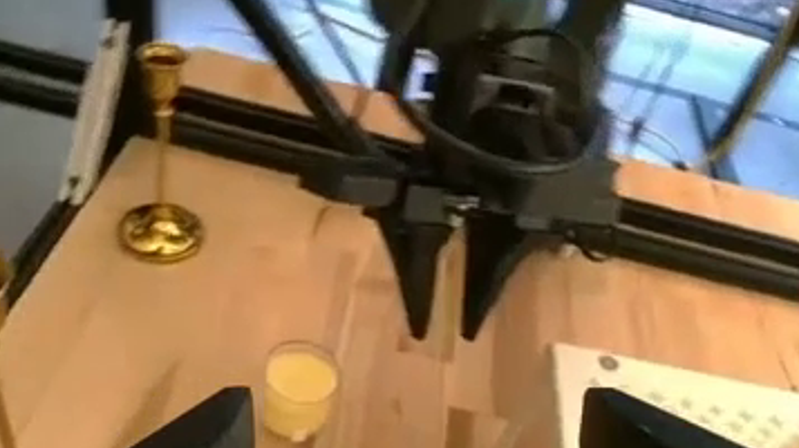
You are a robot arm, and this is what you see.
- Which direction, left or right, aligns the end effector with the cup @ column 301, row 370?
- left
- From the tips of the fingers, how far forward along the approach axis is the cup @ column 301, row 370?
- 0.329 meters
